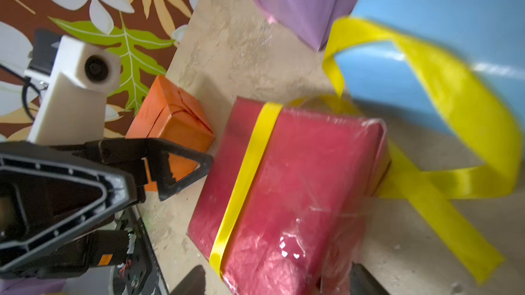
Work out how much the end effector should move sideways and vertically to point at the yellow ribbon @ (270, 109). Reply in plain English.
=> 0.2 inches left and 2.0 inches up.
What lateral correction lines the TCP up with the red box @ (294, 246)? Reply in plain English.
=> Best guess: 0.4 inches right.
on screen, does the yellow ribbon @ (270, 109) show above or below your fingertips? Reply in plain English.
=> The yellow ribbon @ (270, 109) appears above the fingertips in the camera image.
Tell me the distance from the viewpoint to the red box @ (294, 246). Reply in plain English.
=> Depth: 4.6 inches.
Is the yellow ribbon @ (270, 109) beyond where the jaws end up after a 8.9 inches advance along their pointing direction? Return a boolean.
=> false
